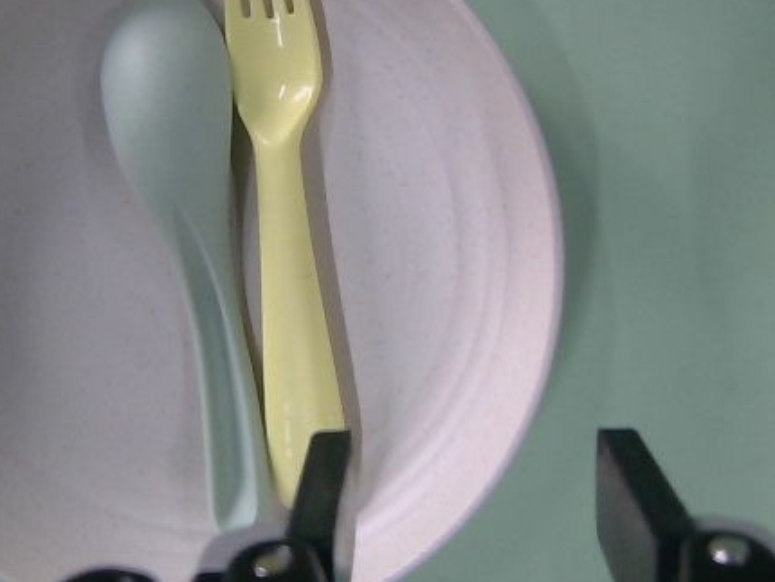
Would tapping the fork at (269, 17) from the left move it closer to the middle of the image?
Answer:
yes
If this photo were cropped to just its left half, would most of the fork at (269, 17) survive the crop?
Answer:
yes
